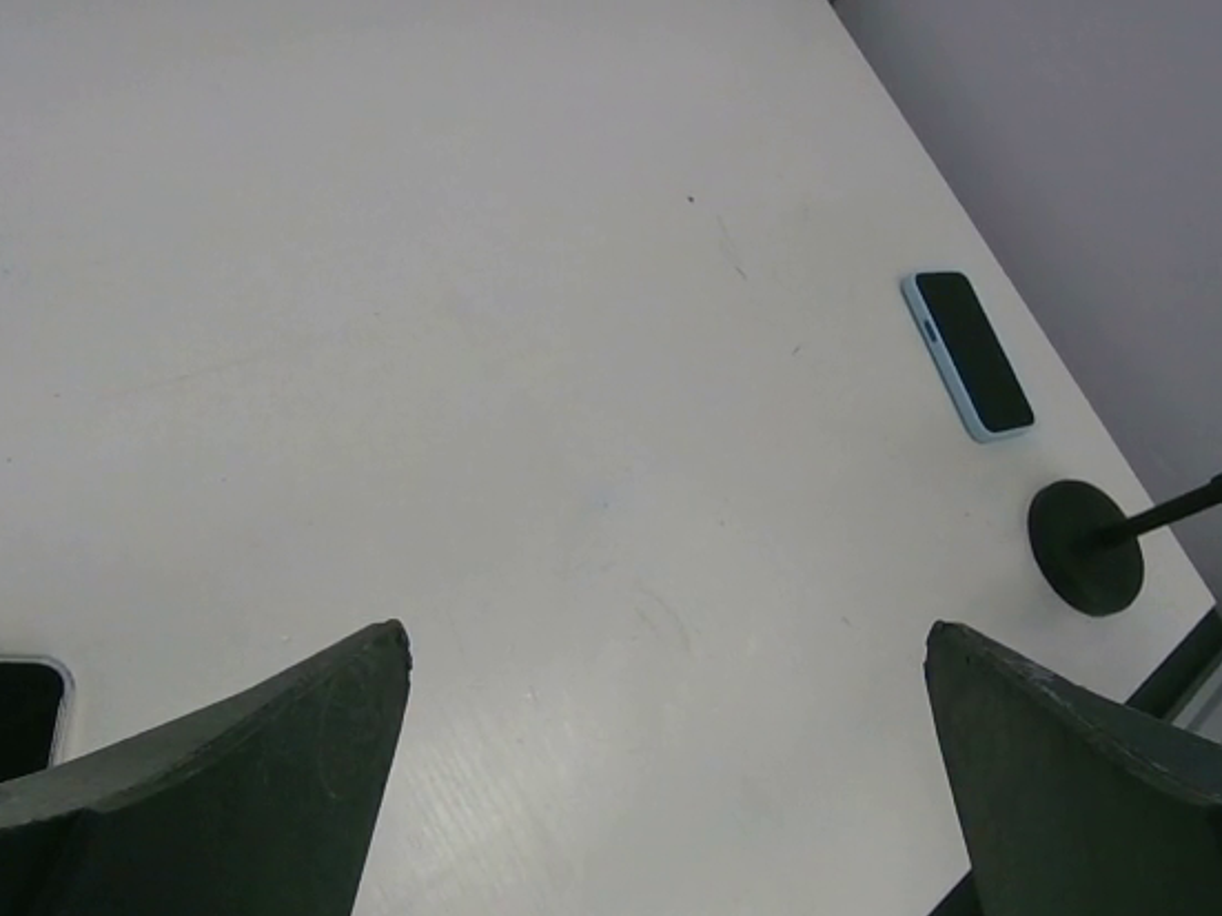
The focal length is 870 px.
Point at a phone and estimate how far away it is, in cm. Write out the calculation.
Pixel: (963, 342)
Edge pixels: (929, 274), (1007, 436)
Size in pixels = √((1007 − 929)² + (436 − 274)²) = 180 px
True size ≈ 14.6 cm
Depth = focal length × true size ÷ size in pixels = 870 × 14.6 ÷ 180 = 70.6 cm
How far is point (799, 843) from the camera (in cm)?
48.3
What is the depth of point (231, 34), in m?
0.494
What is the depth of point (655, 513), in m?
0.516
